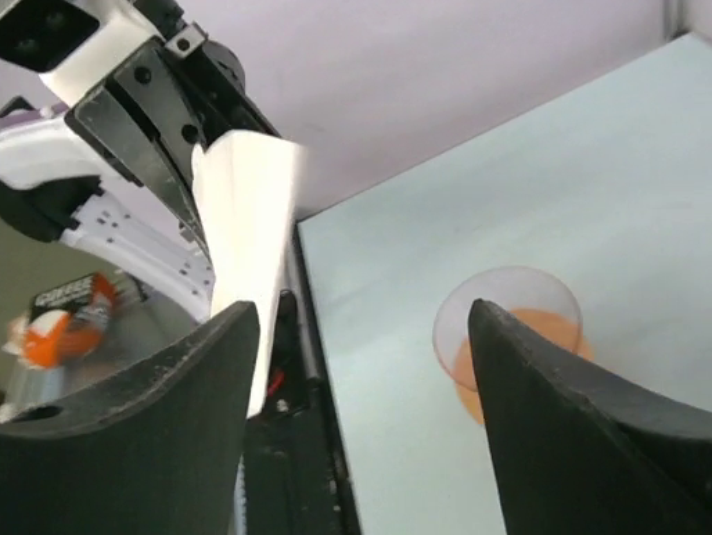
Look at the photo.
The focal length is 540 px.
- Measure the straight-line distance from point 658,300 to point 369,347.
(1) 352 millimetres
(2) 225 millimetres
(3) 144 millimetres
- (1)
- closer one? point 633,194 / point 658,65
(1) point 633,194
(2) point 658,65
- (1)
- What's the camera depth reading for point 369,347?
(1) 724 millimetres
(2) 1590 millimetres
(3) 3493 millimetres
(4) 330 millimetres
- (1)
